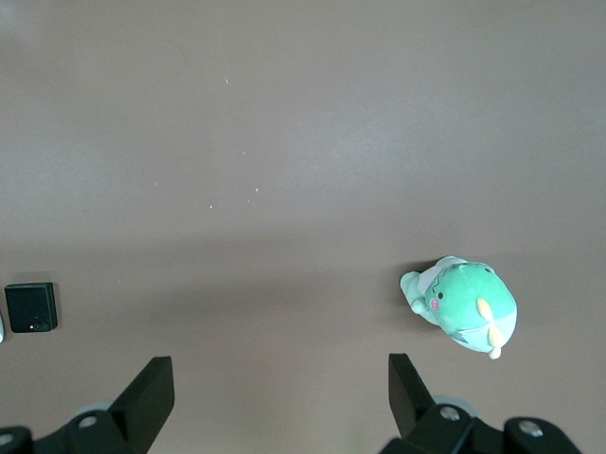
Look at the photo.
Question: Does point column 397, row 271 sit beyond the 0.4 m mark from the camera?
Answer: Yep.

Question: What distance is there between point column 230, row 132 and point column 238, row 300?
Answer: 0.280 m.

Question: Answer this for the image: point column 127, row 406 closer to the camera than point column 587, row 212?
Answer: Yep.

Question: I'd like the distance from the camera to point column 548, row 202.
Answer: 0.595 m.

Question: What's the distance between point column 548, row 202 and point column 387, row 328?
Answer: 0.336 m.

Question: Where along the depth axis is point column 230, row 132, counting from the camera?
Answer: 0.591 m.

